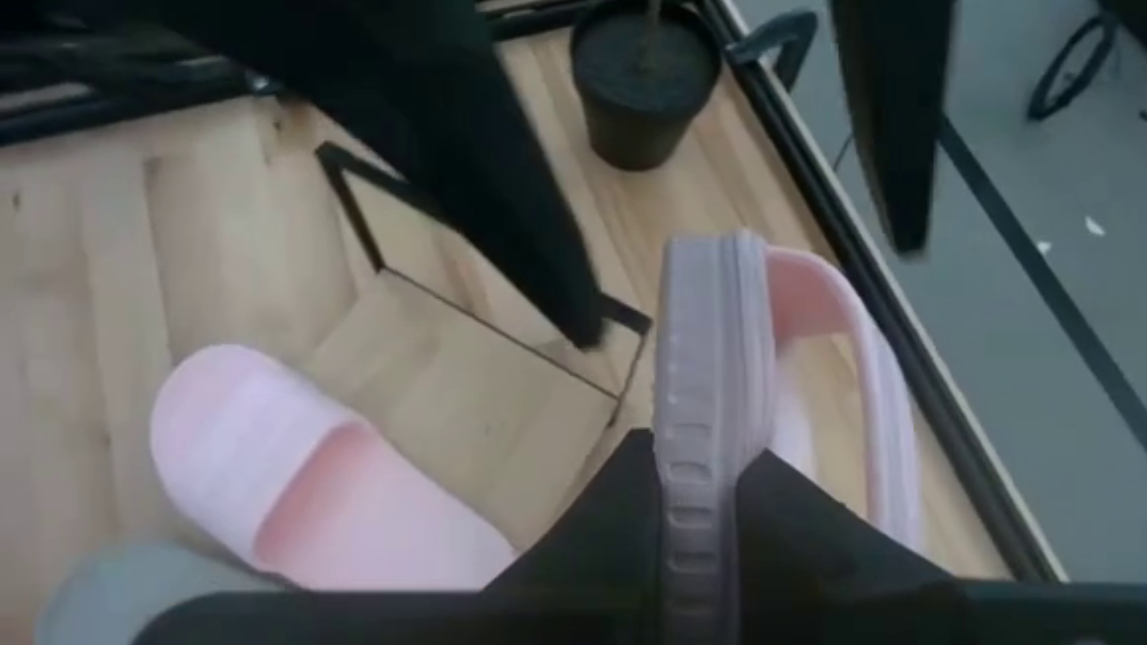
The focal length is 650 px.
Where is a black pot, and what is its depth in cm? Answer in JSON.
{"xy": [643, 88], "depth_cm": 48.8}
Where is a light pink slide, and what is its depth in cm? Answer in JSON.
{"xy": [283, 473], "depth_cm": 34.7}
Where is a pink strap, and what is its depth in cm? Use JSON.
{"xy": [819, 307], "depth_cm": 12.8}
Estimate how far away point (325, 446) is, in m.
0.357
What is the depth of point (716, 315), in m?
0.101
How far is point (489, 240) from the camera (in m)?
0.102
